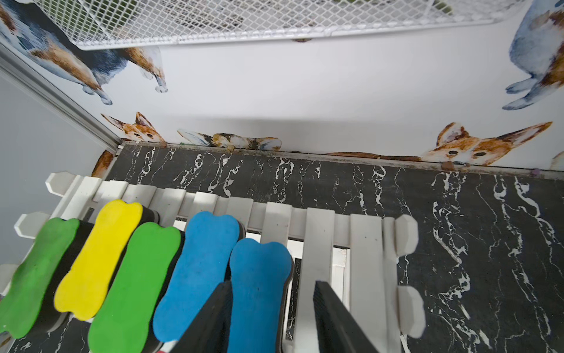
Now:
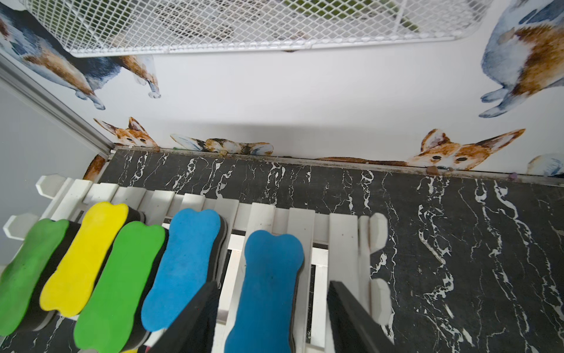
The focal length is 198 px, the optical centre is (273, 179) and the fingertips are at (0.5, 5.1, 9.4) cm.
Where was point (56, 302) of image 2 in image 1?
[71, 303]
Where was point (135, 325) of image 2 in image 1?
[149, 333]
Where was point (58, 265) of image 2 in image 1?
[71, 265]
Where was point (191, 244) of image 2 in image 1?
[207, 252]
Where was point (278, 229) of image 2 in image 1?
[296, 230]
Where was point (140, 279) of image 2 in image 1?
[155, 283]
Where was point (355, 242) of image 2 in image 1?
[380, 246]
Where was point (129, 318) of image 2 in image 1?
[144, 325]
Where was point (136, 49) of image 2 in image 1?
[144, 40]
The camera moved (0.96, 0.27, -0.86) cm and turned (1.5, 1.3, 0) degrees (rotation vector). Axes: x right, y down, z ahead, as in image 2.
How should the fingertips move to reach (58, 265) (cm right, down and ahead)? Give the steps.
Same point in image 1: (71, 265)
Lens distortion: small
Corrected for the turn = (71, 265) rotated by (-1.5, -1.3, 0) degrees = (59, 273)
Disparity in y = 273 - 265 = 8 px, too small to triangulate
Estimated depth ≈ 14.6 cm
Right of the camera ≈ -16.0 cm
Down from the camera ≈ 5.9 cm
From the fingertips = (right, down, depth) - fingertips = (-16.0, 5.9, 14.6) - (0.5, 5.1, 9.4) = (-16.5, 0.8, 5.2) cm
Would the fingertips close on that exact spot? no
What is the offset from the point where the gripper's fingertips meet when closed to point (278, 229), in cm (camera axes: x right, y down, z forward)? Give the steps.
Same point in image 1: (296, 230)
Lens distortion: small
Corrected for the turn = (296, 230) rotated by (-1.5, -1.3, 0) degrees = (292, 235)
Disparity in x = 292 - 278 = 14 px
Pixels from centre = 292 - 273 = 19 px
Depth = (focal length * move right - pixels from centre * move ahead) / disparity = (198 * 0.96 - 19 * (-0.86)) / 14 = (190.08 - (-16.34)) / 14 = 206.42 / 14 = 14.7 cm
Right of the camera ≈ 0.4 cm
Down from the camera ≈ 3.5 cm
From the fingertips = (right, down, depth) - fingertips = (0.4, 3.5, 14.7) - (0.5, 5.1, 9.4) = (-0.1, -1.6, 5.3) cm
Would the fingertips close on that exact spot? no
